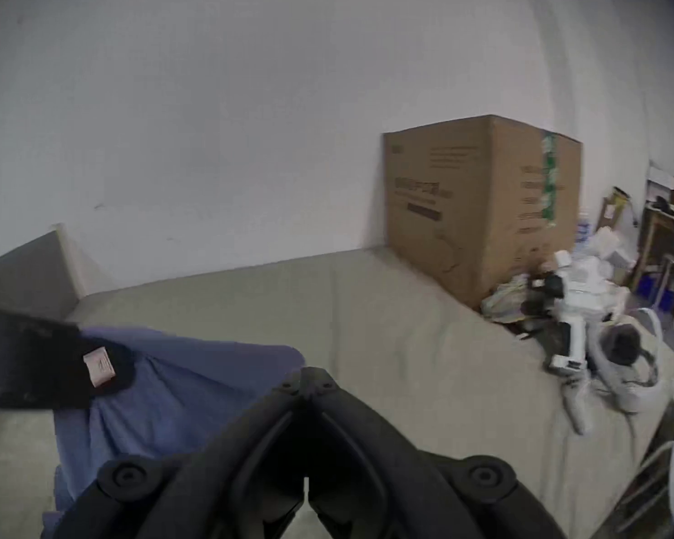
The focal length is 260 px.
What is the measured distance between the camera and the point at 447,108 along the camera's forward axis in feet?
3.274

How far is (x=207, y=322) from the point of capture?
25.51 inches

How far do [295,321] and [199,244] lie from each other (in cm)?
59.7

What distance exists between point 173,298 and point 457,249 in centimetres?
94.1

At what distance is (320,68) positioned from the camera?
81.2 centimetres

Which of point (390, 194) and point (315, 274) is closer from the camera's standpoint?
point (315, 274)

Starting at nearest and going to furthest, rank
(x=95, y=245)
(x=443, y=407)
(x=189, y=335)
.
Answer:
(x=443, y=407) → (x=189, y=335) → (x=95, y=245)

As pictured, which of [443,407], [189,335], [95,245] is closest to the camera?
[443,407]

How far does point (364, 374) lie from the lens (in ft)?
1.536

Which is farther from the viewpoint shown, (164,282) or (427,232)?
(164,282)

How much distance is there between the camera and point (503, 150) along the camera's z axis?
489 mm

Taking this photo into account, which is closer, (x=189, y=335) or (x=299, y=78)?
(x=189, y=335)

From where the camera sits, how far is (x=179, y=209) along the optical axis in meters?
0.877

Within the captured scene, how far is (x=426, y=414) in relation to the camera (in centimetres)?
37.1

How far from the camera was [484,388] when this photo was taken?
1.322 ft

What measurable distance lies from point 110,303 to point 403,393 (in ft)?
3.535

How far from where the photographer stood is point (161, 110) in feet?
2.317

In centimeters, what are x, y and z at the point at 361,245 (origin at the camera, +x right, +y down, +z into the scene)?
(11.2, -10.7, 114.9)

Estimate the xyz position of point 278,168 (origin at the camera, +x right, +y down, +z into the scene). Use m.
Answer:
(-0.220, -0.393, 0.931)

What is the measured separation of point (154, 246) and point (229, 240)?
33.4cm

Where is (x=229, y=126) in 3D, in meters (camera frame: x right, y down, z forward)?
(-0.393, -0.543, 0.814)

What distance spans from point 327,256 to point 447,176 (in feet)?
1.902

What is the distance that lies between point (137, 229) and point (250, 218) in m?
0.497
